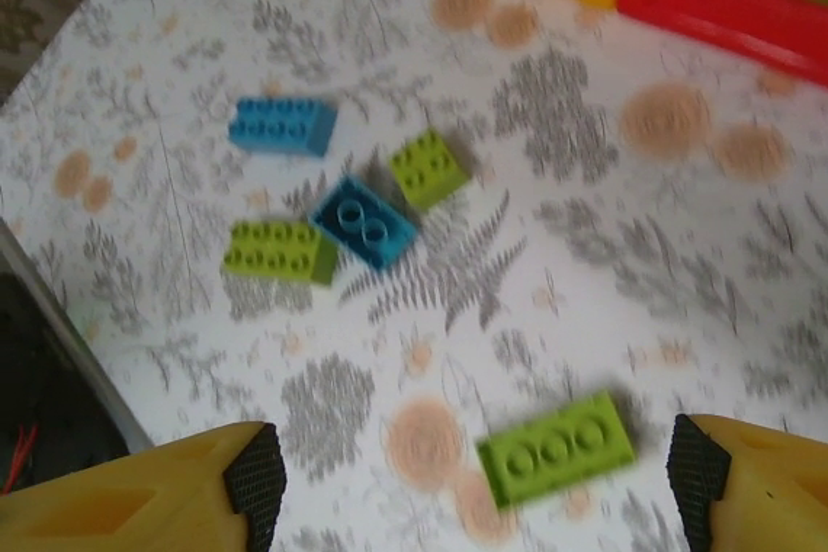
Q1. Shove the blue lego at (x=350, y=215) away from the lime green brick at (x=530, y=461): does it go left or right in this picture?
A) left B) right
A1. A)

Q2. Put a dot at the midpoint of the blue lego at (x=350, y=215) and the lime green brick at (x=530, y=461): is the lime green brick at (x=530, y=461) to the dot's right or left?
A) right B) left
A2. A)

